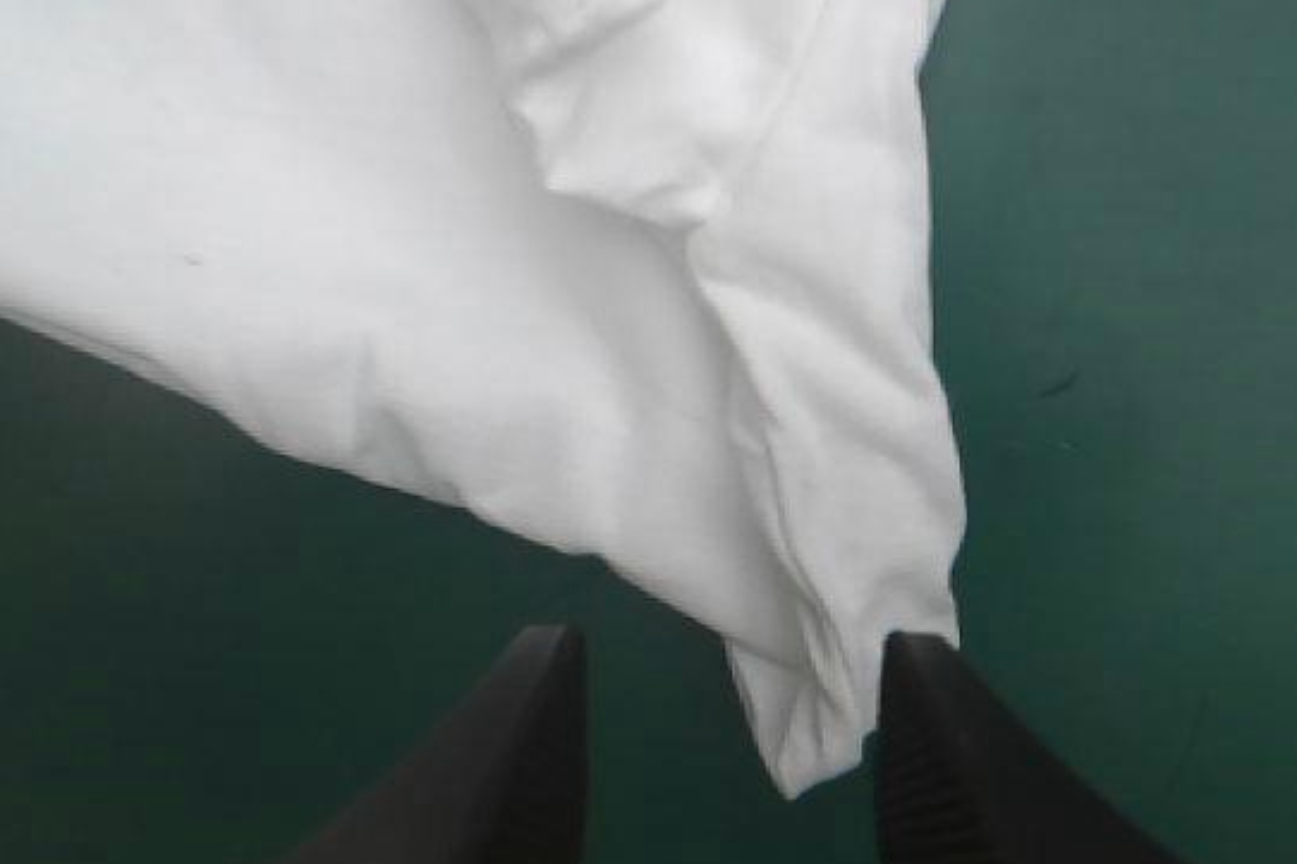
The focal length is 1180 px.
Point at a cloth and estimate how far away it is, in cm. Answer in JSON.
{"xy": [510, 195], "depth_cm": 21.2}
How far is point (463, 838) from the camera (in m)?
0.080
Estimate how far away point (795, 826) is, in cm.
22.7
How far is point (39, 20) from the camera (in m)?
0.223
